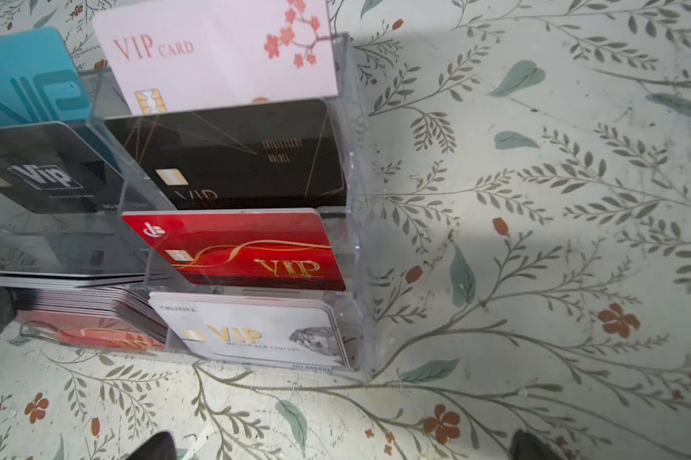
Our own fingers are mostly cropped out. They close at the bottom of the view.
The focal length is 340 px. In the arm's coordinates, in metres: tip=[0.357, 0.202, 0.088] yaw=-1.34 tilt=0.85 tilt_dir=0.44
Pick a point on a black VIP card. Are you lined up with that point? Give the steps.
Black VIP card: pixel (243, 157)
Where the gripper would land if lowered vertically: (377, 426)
Offset right in the image: about -0.038 m
Offset up in the image: about 0.093 m
Image right, in the arm's axes = (cos(yaw), sin(yaw)) = (cos(-1.34), sin(-1.34)) = (0.229, -0.973)
Image up, in the arm's axes = (-sin(yaw), cos(yaw)) = (0.973, 0.229)
Move = offset right * image right + offset up * image up = -0.038 * (0.229, -0.973) + 0.093 * (0.973, 0.229) = (0.082, 0.058) m
Goal = tip + move = (0.357, 0.202) + (0.082, 0.058) = (0.439, 0.260) m
Length of the move = sqrt(0.082^2 + 0.058^2) = 0.100 m
Lined up (within 0.02 m)? 0.100 >= 0.02, so no
